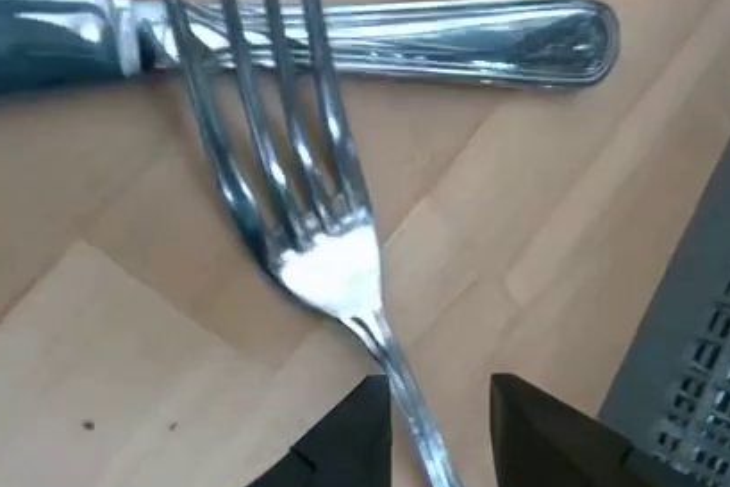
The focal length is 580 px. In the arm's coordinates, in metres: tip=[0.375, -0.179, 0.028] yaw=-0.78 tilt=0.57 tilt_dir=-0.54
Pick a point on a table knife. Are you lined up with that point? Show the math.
Table knife: pixel (347, 34)
Where the gripper would land: (357, 366)
Offset right in the image ≈ -0.005 m
Offset up in the image ≈ 0.069 m
Image right, in the arm's axes = (cos(yaw), sin(yaw)) = (cos(-0.78), sin(-0.78)) = (0.711, -0.703)
Image up, in the arm's axes = (-sin(yaw), cos(yaw)) = (0.703, 0.711)
Move = offset right × image right + offset up × image up = -0.005 × (0.711, -0.703) + 0.069 × (0.703, 0.711) = (0.045, 0.053) m
Target = tip + move = (0.375, -0.179) + (0.045, 0.053) = (0.420, -0.126) m
Distance to move = √(0.045² + 0.053²) = 0.070 m
Lined up (within 0.02 m)? 0.070 ≥ 0.02, so no
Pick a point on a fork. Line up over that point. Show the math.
Fork: pixel (329, 257)
Where the gripper would land: (357, 366)
Offset right in the image ≈ -0.008 m
Offset up in the image ≈ 0.026 m
Image right, in the arm's axes = (cos(yaw), sin(yaw)) = (cos(-0.78), sin(-0.78)) = (0.711, -0.703)
Image up, in the arm's axes = (-sin(yaw), cos(yaw)) = (0.703, 0.711)
Move = offset right × image right + offset up × image up = -0.008 × (0.711, -0.703) + 0.026 × (0.703, 0.711) = (0.013, 0.024) m
Target = tip + move = (0.375, -0.179) + (0.013, 0.024) = (0.388, -0.155) m
Distance to move = √(0.013² + 0.024²) = 0.027 m
Lined up before moving (within 0.02 m)? 0.027 ≥ 0.02, so no
